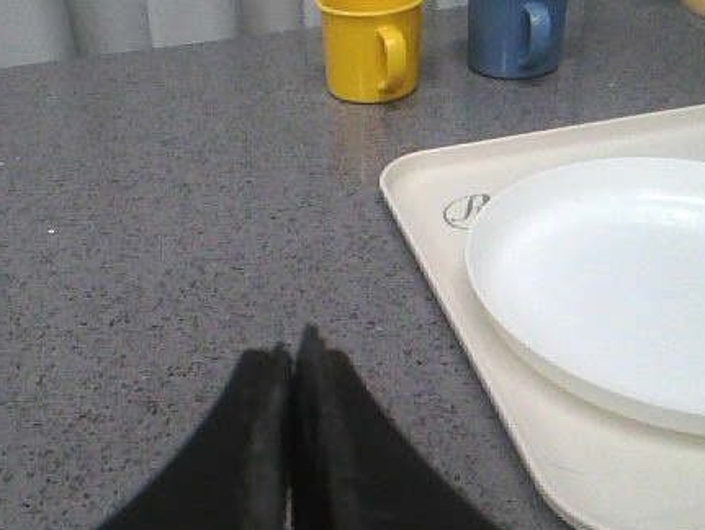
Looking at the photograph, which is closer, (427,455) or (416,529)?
(416,529)

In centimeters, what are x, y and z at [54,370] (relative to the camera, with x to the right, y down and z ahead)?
(-13.1, 4.7, 35.0)

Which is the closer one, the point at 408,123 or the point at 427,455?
the point at 427,455

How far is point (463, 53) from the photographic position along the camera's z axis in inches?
25.08

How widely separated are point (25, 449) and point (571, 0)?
610 millimetres

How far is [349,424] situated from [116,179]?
0.43 m

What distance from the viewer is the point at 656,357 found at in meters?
0.34

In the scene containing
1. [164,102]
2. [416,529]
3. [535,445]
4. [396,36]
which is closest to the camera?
[416,529]

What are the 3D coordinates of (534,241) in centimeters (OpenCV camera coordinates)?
(9.0, -1.2, 40.9)

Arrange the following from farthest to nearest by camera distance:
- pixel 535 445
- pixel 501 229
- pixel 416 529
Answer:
pixel 501 229
pixel 535 445
pixel 416 529

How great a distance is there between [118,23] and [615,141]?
1.392ft

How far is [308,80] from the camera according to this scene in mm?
606

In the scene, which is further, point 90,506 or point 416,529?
point 90,506

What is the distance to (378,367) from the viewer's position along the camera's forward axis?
34.5cm

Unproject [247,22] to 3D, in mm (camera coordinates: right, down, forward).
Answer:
(-93, -216, 701)

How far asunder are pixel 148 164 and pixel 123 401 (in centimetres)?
21.3

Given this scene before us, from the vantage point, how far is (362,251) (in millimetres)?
417

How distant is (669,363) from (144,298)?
0.775 feet

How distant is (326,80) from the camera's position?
1.980ft

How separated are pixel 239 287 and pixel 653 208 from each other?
0.711 ft

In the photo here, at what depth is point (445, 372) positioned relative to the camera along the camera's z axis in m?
0.34

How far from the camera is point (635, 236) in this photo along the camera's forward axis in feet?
1.35

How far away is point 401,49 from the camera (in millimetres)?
527
